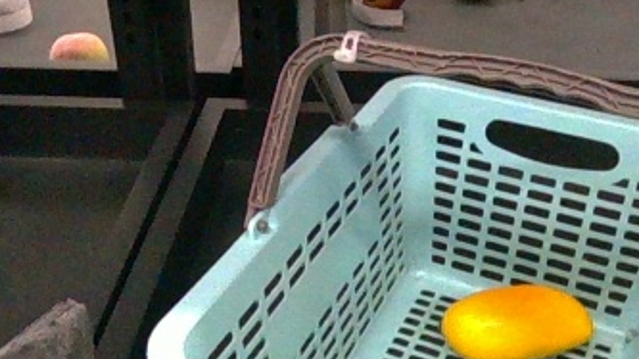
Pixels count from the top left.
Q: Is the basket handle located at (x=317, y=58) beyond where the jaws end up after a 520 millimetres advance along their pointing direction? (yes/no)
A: No
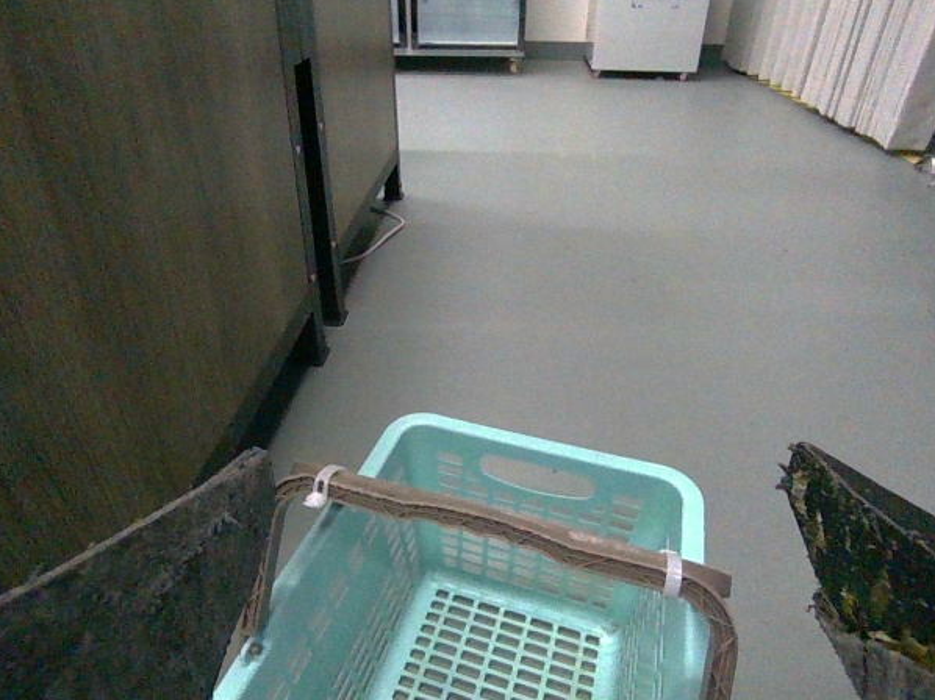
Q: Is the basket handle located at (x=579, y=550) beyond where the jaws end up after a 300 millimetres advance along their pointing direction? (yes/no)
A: No
